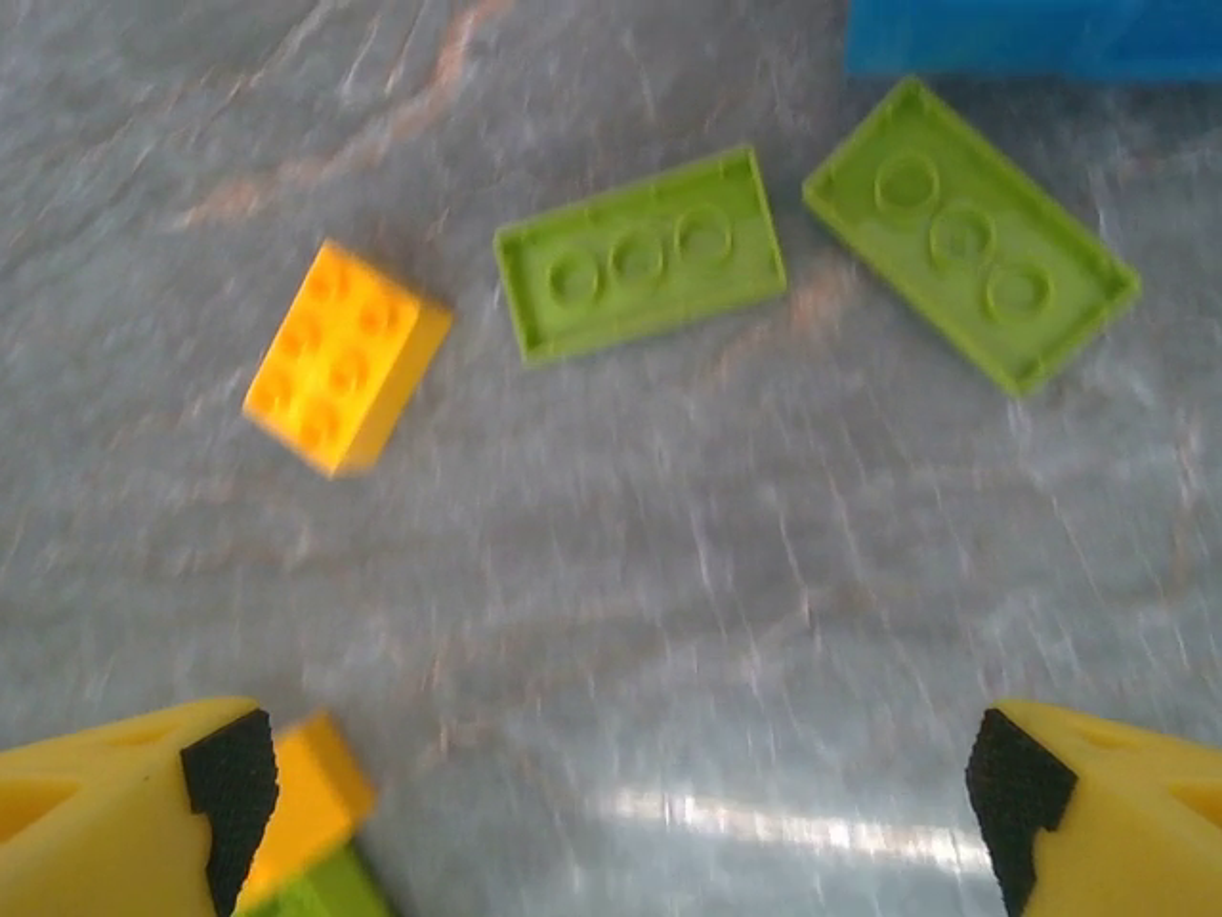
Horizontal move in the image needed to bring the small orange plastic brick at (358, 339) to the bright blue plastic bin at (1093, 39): right.
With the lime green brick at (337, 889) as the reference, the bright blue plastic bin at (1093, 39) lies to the right in the picture.
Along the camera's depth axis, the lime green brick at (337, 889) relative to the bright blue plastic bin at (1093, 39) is farther.
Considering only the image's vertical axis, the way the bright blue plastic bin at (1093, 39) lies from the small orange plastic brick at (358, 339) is up.
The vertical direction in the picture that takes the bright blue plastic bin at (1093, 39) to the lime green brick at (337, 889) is down.
